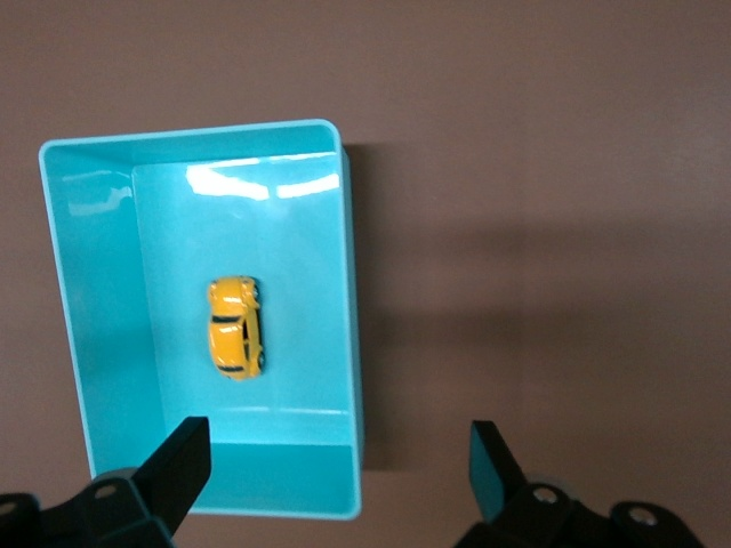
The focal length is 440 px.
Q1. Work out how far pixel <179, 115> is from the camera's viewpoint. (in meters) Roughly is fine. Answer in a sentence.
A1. The z-distance from the camera to pixel <179, 115> is 0.43 m.

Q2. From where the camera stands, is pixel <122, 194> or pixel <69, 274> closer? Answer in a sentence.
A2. Between pixel <122, 194> and pixel <69, 274>, the one more in the foreground is pixel <69, 274>.

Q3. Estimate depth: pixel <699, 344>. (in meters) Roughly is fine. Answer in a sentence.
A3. The distance from the camera to pixel <699, 344> is 0.41 m.

